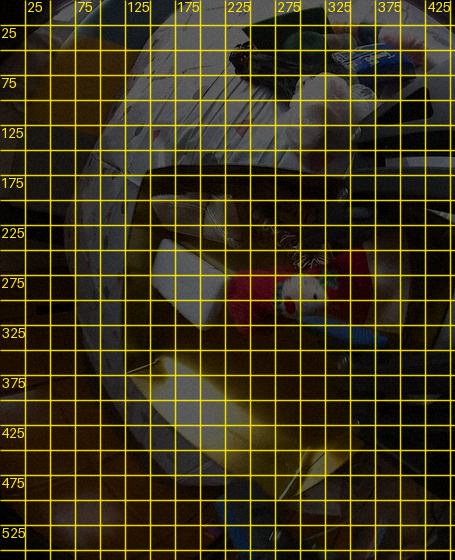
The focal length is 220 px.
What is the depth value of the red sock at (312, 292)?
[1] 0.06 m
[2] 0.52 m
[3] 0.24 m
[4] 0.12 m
4
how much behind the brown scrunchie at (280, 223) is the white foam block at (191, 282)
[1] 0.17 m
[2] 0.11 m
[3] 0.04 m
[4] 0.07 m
3
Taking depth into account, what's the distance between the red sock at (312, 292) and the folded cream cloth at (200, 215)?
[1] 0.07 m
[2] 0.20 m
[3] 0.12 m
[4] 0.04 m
3
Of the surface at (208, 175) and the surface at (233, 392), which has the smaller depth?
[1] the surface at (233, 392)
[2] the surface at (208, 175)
2
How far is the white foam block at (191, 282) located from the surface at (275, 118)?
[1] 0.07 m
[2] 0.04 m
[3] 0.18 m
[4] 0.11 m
3
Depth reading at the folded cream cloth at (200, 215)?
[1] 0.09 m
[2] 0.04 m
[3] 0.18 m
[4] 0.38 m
3
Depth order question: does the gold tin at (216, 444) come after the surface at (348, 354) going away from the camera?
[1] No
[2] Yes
2
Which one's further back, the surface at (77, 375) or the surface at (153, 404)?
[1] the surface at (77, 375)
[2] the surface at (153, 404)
1
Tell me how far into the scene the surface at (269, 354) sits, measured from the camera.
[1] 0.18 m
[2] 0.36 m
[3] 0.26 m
1
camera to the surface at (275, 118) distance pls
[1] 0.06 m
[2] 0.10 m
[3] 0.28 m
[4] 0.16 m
4
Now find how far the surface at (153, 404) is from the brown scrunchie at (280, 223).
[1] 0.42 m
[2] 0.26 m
2
